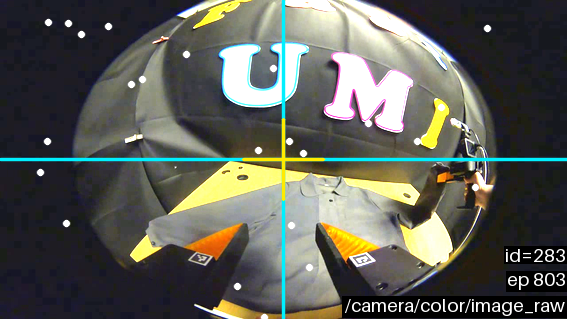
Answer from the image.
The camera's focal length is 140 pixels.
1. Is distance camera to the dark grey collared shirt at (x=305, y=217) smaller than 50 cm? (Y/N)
Y
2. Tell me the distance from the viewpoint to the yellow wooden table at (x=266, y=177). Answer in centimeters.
63 cm
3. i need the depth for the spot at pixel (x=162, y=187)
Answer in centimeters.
56 cm
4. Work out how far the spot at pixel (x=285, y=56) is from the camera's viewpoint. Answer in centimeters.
35 cm
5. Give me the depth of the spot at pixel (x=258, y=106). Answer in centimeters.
48 cm
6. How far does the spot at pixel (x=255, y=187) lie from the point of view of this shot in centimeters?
56 cm
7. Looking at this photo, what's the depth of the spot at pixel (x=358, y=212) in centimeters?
42 cm
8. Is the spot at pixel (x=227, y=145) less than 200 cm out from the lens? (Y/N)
Y
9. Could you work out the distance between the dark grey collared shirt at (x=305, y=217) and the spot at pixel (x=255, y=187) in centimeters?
25 cm
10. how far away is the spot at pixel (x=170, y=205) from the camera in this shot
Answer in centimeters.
59 cm
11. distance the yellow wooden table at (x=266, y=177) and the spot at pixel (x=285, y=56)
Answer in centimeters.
56 cm
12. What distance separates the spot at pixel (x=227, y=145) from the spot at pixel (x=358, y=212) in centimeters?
65 cm
